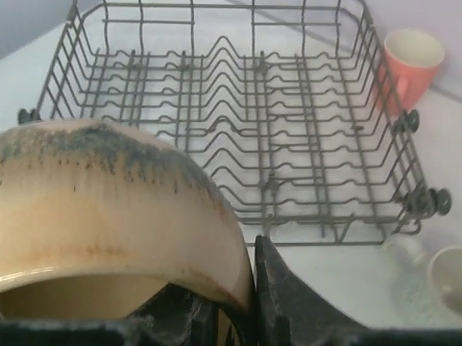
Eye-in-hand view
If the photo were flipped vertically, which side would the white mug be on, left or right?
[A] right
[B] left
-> [A] right
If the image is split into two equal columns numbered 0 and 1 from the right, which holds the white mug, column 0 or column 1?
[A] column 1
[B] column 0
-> [B] column 0
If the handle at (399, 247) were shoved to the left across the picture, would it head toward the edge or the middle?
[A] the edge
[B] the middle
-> [B] the middle
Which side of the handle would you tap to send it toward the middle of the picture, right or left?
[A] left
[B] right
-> [B] right
